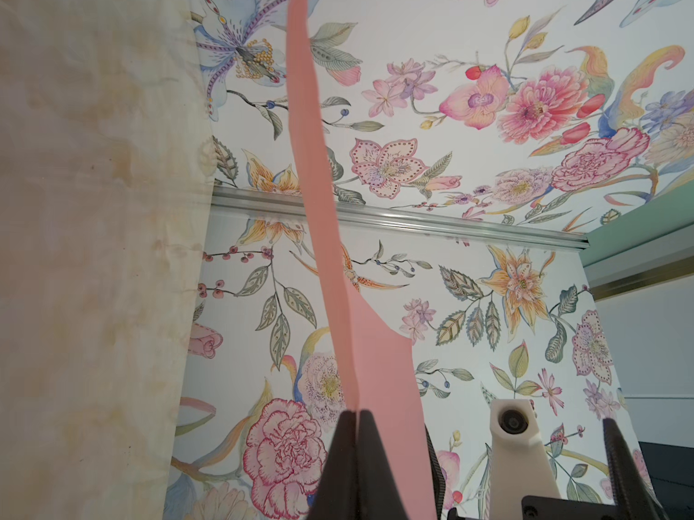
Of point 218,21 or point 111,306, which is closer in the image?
point 111,306

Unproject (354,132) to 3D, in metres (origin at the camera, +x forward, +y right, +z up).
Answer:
(0.483, 0.013, 0.189)

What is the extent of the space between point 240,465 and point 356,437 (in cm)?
50.2

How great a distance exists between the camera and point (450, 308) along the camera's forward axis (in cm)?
68.0

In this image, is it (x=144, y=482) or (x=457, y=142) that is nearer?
(x=144, y=482)

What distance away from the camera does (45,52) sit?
134mm

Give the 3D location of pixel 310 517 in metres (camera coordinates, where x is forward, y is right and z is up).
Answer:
(0.060, -0.007, -0.046)

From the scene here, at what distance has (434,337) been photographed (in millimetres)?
645

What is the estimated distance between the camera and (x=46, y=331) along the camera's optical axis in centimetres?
14.9

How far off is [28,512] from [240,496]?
391 millimetres

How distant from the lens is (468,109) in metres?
0.445

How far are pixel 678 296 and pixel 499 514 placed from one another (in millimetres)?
1996

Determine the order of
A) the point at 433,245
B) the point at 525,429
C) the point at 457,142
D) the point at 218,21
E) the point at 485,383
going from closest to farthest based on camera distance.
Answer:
the point at 525,429 < the point at 218,21 < the point at 457,142 < the point at 485,383 < the point at 433,245

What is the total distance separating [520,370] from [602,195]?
0.405 meters

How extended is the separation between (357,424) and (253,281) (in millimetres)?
531

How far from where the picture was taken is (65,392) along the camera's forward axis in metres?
0.168

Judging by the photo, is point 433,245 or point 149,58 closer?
point 149,58

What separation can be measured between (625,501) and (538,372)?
62.4 cm

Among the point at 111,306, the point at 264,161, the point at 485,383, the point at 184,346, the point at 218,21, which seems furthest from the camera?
the point at 485,383

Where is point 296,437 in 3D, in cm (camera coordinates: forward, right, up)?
(51.6, -8.2, -27.5)

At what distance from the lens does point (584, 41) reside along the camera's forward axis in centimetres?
35.5

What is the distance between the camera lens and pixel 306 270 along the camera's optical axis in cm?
62.2

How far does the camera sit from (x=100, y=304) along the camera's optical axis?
0.196 m
